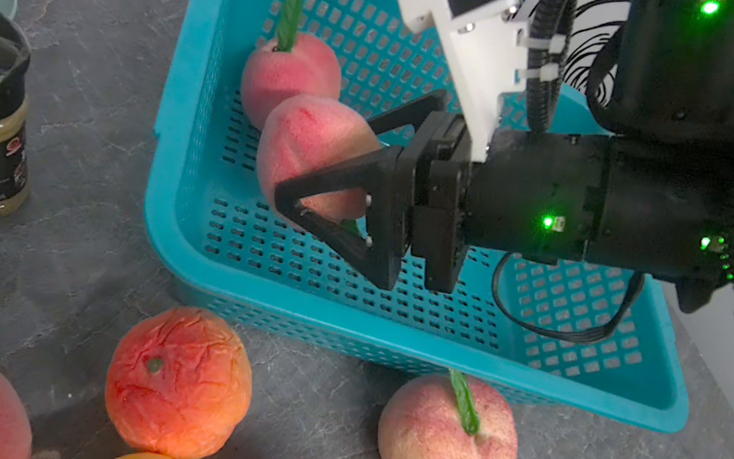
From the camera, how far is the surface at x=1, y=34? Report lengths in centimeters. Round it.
Roughly 19 cm

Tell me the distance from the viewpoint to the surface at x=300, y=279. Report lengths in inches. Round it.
Roughly 14 in

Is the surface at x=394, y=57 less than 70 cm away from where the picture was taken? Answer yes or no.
Yes

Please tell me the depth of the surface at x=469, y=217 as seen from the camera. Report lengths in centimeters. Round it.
Roughly 26 cm

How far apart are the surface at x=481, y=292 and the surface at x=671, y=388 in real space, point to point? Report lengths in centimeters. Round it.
Roughly 14 cm

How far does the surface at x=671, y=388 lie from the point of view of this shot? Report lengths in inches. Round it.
Roughly 14 in

